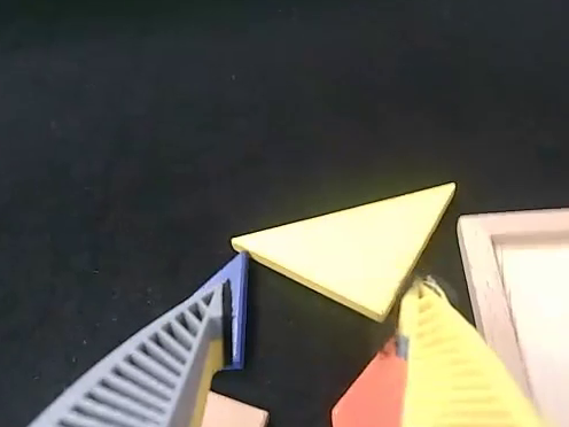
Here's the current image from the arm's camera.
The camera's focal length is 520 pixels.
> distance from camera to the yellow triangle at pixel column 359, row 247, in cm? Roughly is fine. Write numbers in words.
twenty centimetres
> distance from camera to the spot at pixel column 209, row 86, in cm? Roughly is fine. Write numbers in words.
twenty-seven centimetres
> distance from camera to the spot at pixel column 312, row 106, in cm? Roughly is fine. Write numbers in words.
twenty-six centimetres
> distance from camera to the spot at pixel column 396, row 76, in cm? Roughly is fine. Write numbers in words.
twenty-six centimetres
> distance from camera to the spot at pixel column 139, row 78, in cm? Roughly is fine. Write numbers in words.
twenty-eight centimetres
